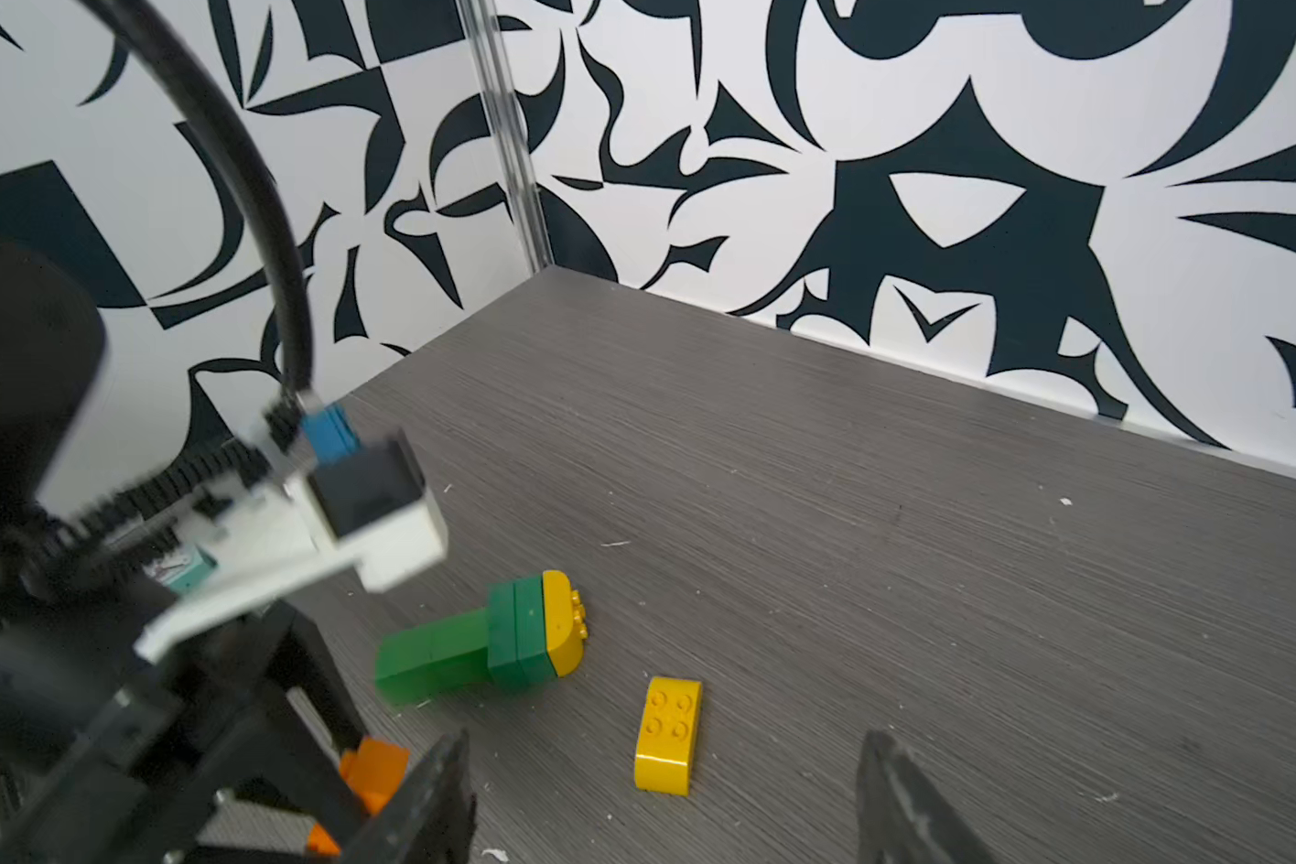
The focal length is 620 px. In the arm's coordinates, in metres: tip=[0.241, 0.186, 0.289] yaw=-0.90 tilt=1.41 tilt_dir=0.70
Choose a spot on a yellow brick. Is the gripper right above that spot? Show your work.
Yellow brick: pixel (671, 703)
Spot straight below the gripper: below the image
Gap right in the image ≈ -0.043 m
Gap up in the image ≈ 0.155 m
Image right, in the arm's axes = (cos(yaw), sin(yaw)) = (cos(-0.90), sin(-0.90)) = (0.622, -0.783)
Image up, in the arm's axes = (-sin(yaw), cos(yaw)) = (0.783, 0.622)
Move = gap right × image right + gap up × image up = -0.043 × (0.622, -0.783) + 0.155 × (0.783, 0.622) = (0.095, 0.130) m
New position = tip + move = (0.241, 0.186) + (0.095, 0.130) = (0.336, 0.316) m
Distance to move = √(0.095² + 0.130²) = 0.161 m
Lined up (within 0.02 m)? 0.161 ≥ 0.02, so no
